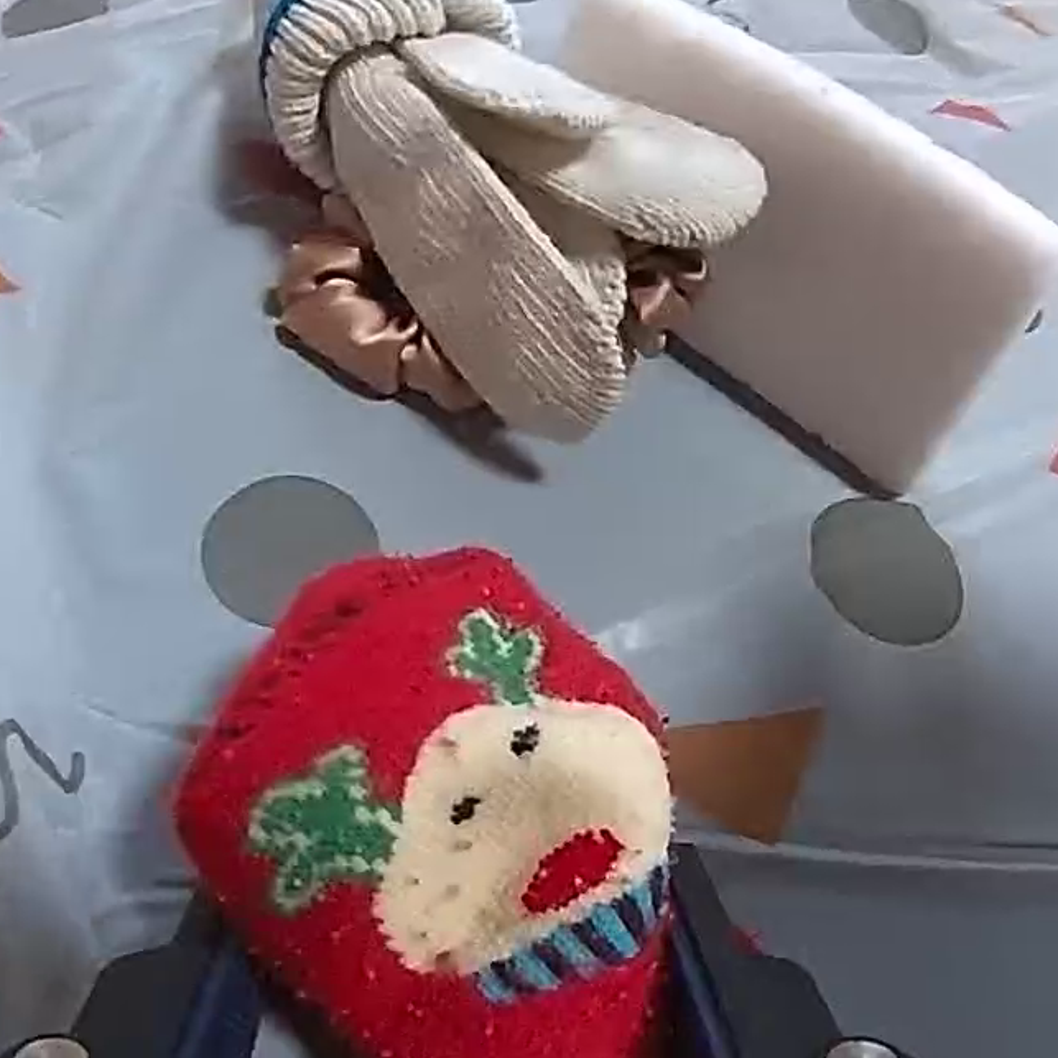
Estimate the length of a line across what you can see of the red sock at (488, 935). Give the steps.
True size ≈ 4.2 cm
Endpoints: (359, 1049), (667, 779)
Size in pixels = √((667 - 359)² + (1049 - 779)²) = 410 px
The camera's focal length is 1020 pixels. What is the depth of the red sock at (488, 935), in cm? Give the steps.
Distance from the camera = focal length × true size / size in pixels = 1020 × 4.2 / 410 = 10.4 cm
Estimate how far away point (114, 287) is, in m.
0.179
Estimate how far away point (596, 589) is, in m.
0.157
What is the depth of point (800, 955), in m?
0.128
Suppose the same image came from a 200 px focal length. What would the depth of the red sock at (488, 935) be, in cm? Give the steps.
Distance from the camera = focal length × true size / size in pixels = 200 × 4.2 / 410 = 2.0 cm
